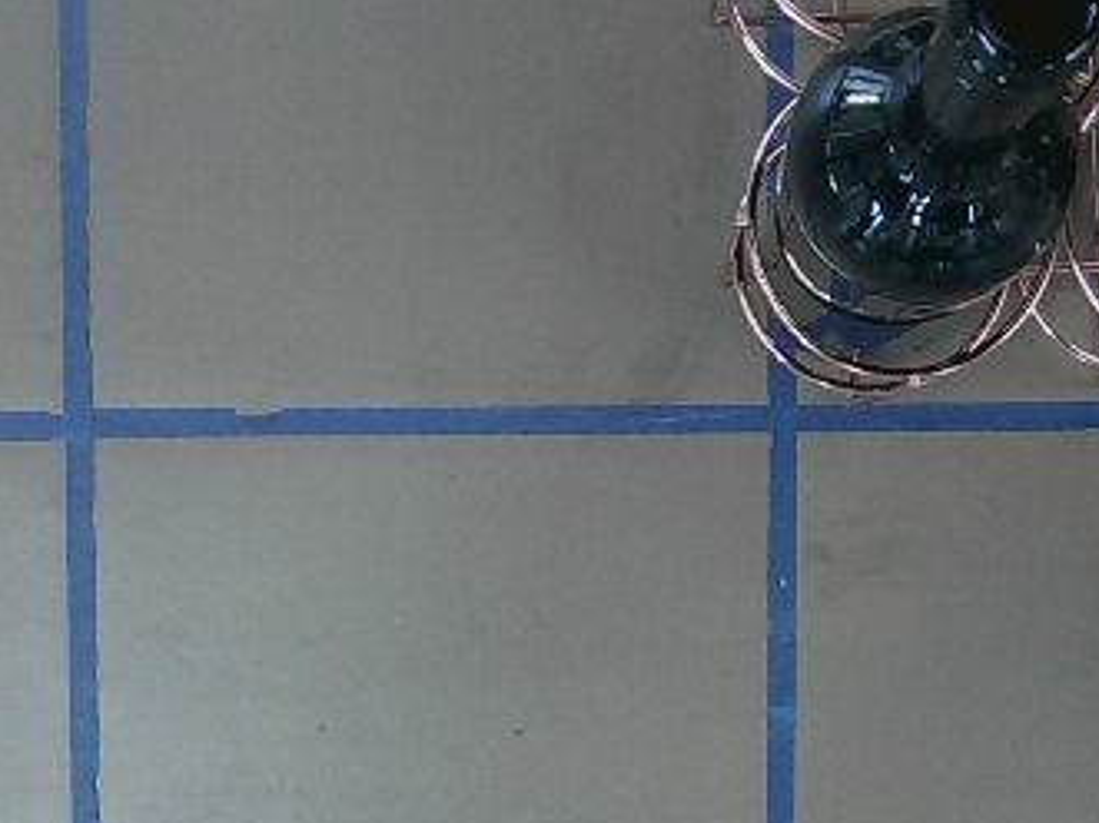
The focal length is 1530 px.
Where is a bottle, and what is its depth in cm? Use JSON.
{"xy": [931, 134], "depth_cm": 34.2}
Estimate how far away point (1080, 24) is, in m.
0.279
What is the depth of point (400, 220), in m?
0.530
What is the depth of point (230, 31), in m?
0.526
